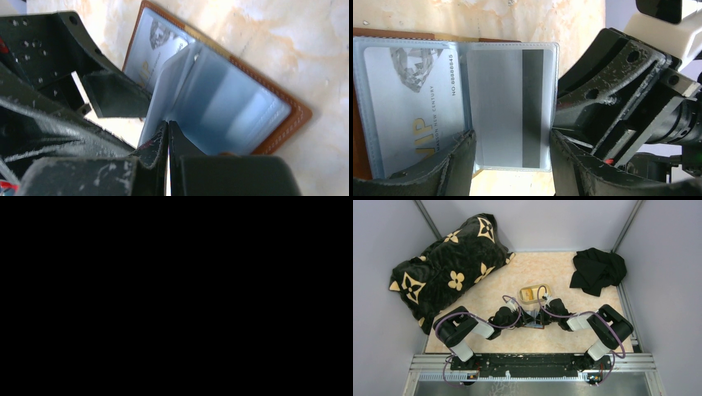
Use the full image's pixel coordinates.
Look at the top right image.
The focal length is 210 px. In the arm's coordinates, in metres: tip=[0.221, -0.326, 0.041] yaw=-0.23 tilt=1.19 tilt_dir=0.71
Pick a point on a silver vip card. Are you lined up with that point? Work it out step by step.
Silver vip card: at (414, 102)
Spot straight below the gripper: (512, 135)
Offset right in the picture ≈ -0.062 m
Offset up in the picture ≈ 0.023 m
Picture right, in the arm's axes = (cos(yaw), sin(yaw)) = (cos(-0.23), sin(-0.23)) = (0.974, -0.228)
Picture up, in the arm's axes = (-sin(yaw), cos(yaw)) = (0.228, 0.974)
Move = offset right × picture right + offset up × picture up = -0.062 × (0.974, -0.228) + 0.023 × (0.228, 0.974) = (-0.055, 0.037) m
Goal = tip + move = (0.221, -0.326) + (-0.055, 0.037) = (0.166, -0.289) m
Distance to move = √((-0.055)² + 0.037²) = 0.066 m
Lined up (within 0.02 m)? 0.066 ≥ 0.02, so no
